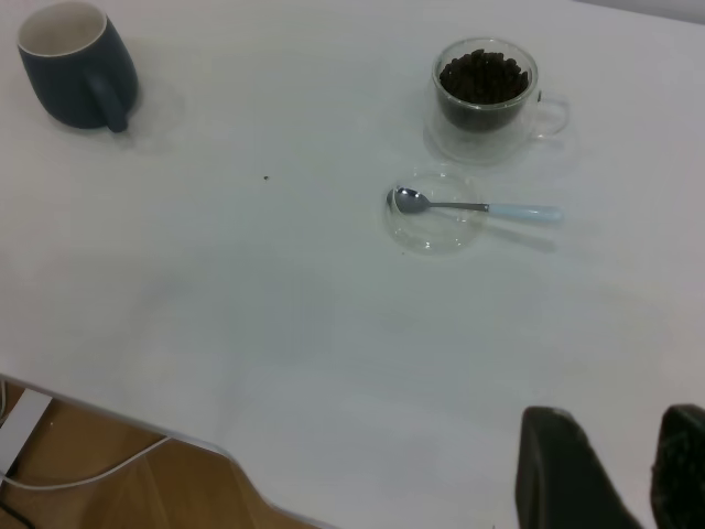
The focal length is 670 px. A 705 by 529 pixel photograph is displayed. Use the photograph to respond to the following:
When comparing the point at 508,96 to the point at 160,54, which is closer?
the point at 508,96

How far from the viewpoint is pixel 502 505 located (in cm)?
44.7

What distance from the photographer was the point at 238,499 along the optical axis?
4.225ft

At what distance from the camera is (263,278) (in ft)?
1.787

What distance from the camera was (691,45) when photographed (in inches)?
26.18

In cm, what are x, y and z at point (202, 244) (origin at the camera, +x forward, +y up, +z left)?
(56.5, 2.2, 12.2)

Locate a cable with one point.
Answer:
(84, 482)

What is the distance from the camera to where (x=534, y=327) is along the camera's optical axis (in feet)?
1.681

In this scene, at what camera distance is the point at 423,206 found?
1.890 feet

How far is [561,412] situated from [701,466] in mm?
382

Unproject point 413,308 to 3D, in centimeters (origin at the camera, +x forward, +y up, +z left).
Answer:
(52.6, -2.9, -5.3)

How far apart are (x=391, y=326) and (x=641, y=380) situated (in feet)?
0.604

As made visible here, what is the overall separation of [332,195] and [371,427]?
0.690 feet

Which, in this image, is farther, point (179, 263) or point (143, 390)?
point (179, 263)

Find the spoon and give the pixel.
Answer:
(473, 205)

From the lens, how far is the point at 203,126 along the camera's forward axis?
63.5cm

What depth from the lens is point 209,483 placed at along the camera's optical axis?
130.7cm

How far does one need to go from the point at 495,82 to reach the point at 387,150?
0.110 m

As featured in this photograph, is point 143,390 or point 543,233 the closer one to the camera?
point 143,390
